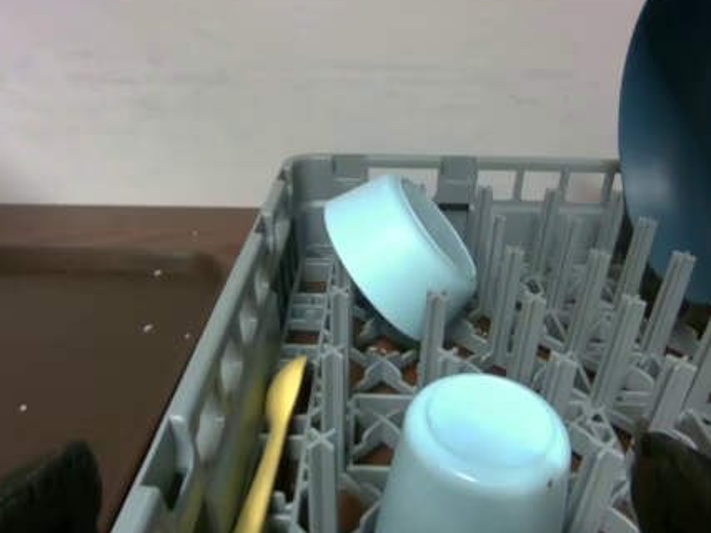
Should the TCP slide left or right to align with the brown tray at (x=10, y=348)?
left
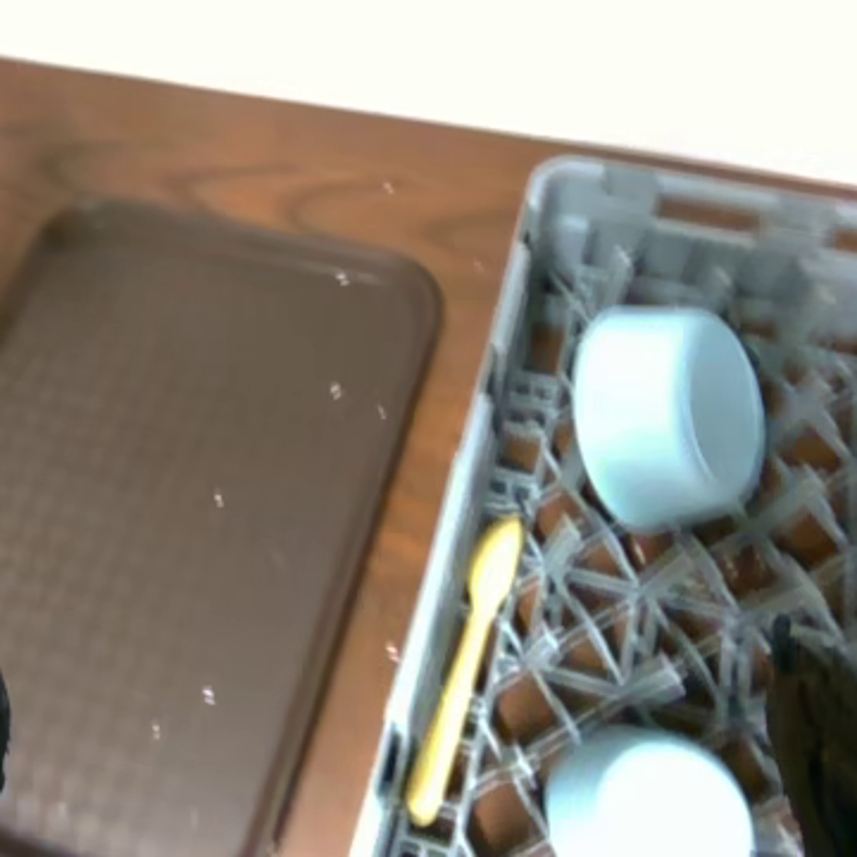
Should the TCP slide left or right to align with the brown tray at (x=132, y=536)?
left
